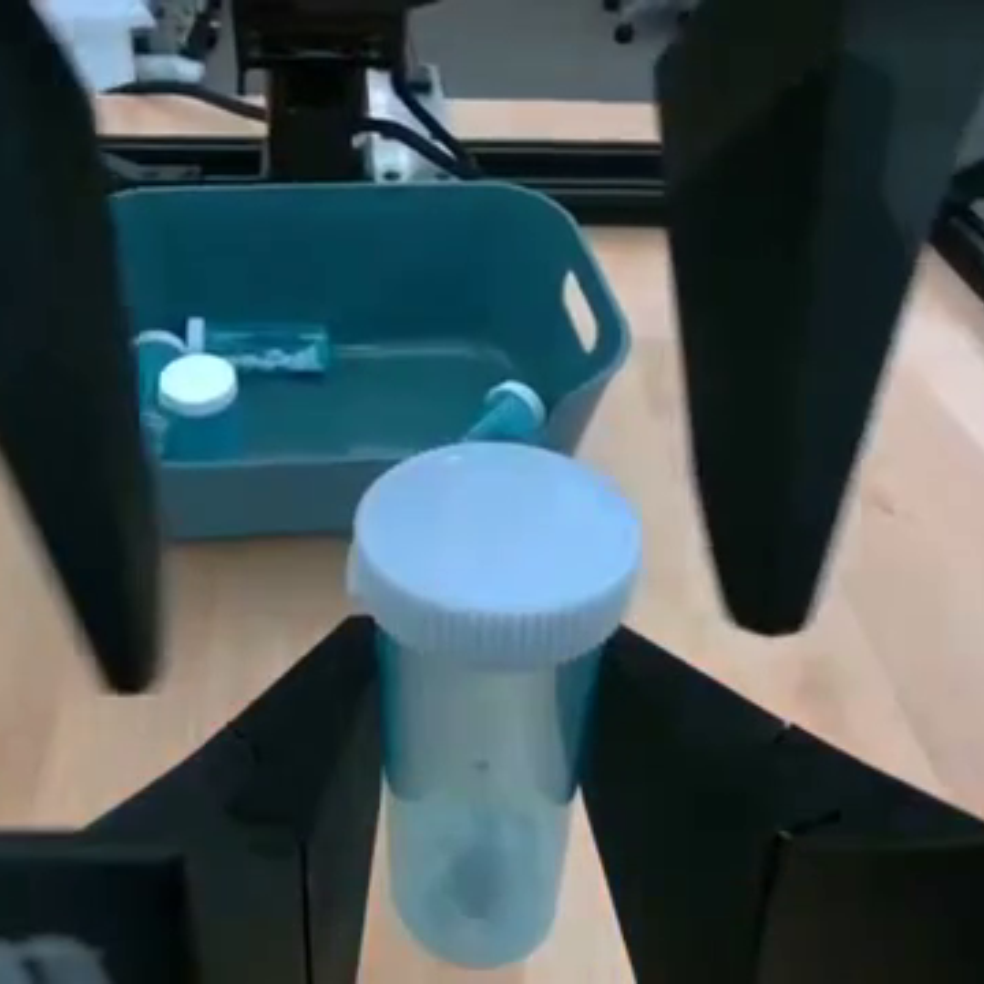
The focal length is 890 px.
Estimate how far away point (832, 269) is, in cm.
7.6
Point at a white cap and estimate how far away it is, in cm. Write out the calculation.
Position in the image: (200, 381)
Opposite edges: (159, 385), (236, 385)
Span in pixels = 236 - 159 = 77 px
True span: about 2.7 cm
Distance from the camera = focal length * true span / span in pixels = 890 * 2.7 / 77 = 31.2 cm
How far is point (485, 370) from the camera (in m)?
0.412
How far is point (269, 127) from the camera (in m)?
0.471
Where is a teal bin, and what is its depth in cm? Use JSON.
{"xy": [444, 274], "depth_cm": 40.3}
